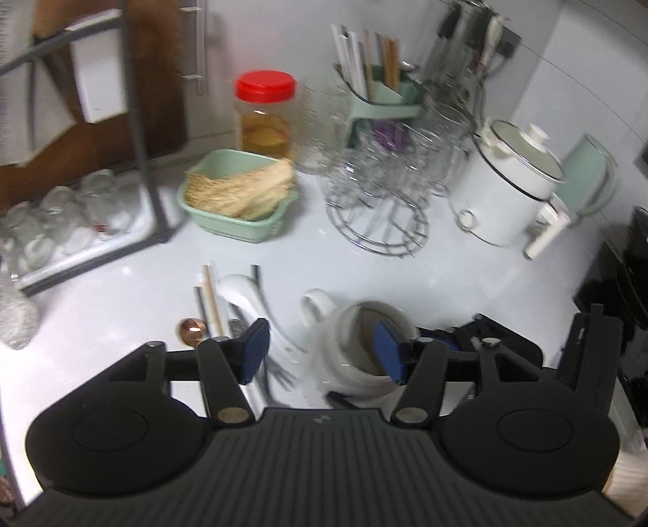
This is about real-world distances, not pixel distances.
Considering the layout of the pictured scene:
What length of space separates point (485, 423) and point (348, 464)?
0.104 ft

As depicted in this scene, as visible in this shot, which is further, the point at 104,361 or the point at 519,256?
the point at 519,256

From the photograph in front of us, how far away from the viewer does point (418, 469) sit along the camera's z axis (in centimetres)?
4.3

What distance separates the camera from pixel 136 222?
1.245ft

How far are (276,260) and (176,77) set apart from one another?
28.3cm

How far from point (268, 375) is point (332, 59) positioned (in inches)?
20.03

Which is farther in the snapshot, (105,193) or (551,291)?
(551,291)

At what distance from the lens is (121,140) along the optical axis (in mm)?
316

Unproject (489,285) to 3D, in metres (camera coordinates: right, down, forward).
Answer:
(0.272, 0.050, 0.448)

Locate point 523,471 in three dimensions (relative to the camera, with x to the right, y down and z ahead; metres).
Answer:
(0.037, 0.040, 0.037)

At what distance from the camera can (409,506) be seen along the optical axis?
0.115 ft

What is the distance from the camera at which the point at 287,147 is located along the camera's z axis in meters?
0.455

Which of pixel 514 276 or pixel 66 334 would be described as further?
pixel 514 276

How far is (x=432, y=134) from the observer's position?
441 millimetres

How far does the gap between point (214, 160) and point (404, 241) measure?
316 mm

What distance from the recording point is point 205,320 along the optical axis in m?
0.328

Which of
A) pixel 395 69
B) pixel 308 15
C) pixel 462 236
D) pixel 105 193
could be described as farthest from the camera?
pixel 462 236

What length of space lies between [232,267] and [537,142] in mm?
518

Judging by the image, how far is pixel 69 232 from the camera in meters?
0.319

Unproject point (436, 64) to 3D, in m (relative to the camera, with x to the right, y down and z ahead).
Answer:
(0.240, -0.404, 0.523)

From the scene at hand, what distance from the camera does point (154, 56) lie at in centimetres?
27.7

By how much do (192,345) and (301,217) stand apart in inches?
9.70

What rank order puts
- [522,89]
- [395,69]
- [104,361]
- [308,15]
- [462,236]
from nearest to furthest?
1. [104,361]
2. [308,15]
3. [395,69]
4. [462,236]
5. [522,89]
